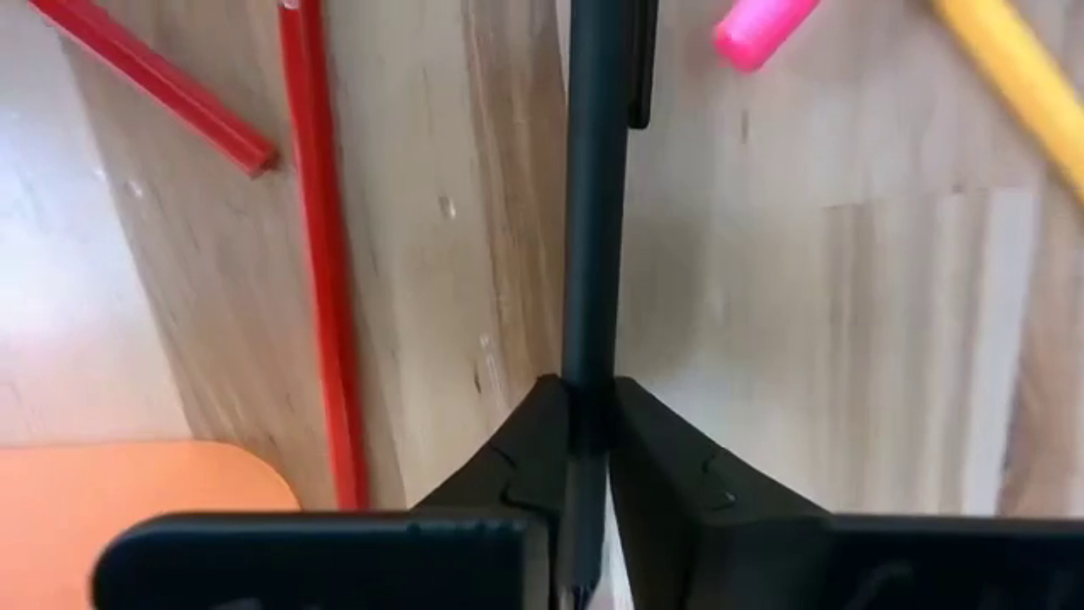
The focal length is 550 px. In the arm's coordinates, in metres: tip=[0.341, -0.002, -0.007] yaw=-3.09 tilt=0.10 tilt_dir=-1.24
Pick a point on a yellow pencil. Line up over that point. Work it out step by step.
Yellow pencil: pixel (1000, 39)
Spot straight below the gripper: (594, 392)
Error right in the image ≈ 0.068 m
Error up in the image ≈ 0.067 m
Image right, in the arm's axes = (cos(yaw), sin(yaw)) = (cos(-3.09), sin(-3.09)) = (-0.999, -0.052)
Image up, in the arm's axes = (-sin(yaw), cos(yaw)) = (0.052, -0.999)
Move = error right * image right + error up * image up = 0.068 * (-0.999, -0.052) + 0.067 * (0.052, -0.999) = (-0.064, -0.070) m
Goal = tip + move = (0.341, -0.002) + (-0.064, -0.070) = (0.277, -0.072) m
Length of the move = sqrt((-0.064)^2 + (-0.070)^2) = 0.095 m
Already lined up (within 0.02 m)? 0.095 >= 0.02, so no
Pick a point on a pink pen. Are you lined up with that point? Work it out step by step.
Pink pen: pixel (751, 44)
Spot straight below the gripper: (594, 392)
Error right in the image ≈ 0.022 m
Error up in the image ≈ 0.064 m
Image right, in the arm's axes = (cos(yaw), sin(yaw)) = (cos(-3.09), sin(-3.09)) = (-0.999, -0.052)
Image up, in the arm's axes = (-sin(yaw), cos(yaw)) = (0.052, -0.999)
Move = error right * image right + error up * image up = 0.022 * (-0.999, -0.052) + 0.064 * (0.052, -0.999) = (-0.019, -0.065) m
Goal = tip + move = (0.341, -0.002) + (-0.019, -0.065) = (0.322, -0.067) m
Length of the move = sqrt((-0.019)^2 + (-0.065)^2) = 0.068 m
Lined up (within 0.02 m)? 0.068 >= 0.02, so no
